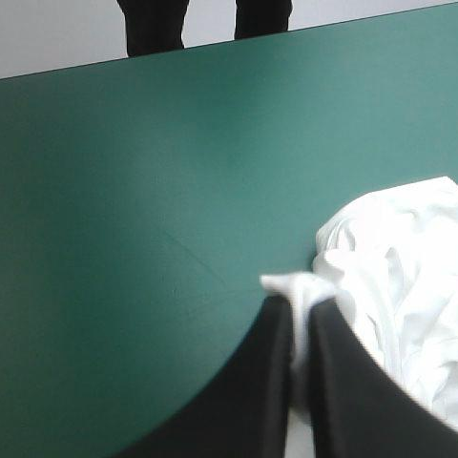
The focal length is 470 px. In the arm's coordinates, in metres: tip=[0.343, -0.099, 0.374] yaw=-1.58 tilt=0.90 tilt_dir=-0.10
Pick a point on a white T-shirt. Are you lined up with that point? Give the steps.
White T-shirt: at (418, 272)
Spot straight below the gripper: (265, 437)
Offset right in the picture ≈ 0.136 m
Offset up in the picture ≈ 0.129 m
Picture right, in the arm's axes = (cos(yaw), sin(yaw)) = (cos(-1.58), sin(-1.58)) = (-0.009, -1.000)
Picture up, in the arm's axes = (-sin(yaw), cos(yaw)) = (1.000, -0.009)
Move = offset right × picture right + offset up × picture up = 0.136 × (-0.009, -1.000) + 0.129 × (1.000, -0.009) = (0.128, -0.137) m
Goal = tip + move = (0.343, -0.099) + (0.128, -0.137) = (0.471, -0.236) m
Distance to move = √(0.128² + (-0.137)²) = 0.187 m
Lined up (within 0.02 m)? 0.187 ≥ 0.02, so no
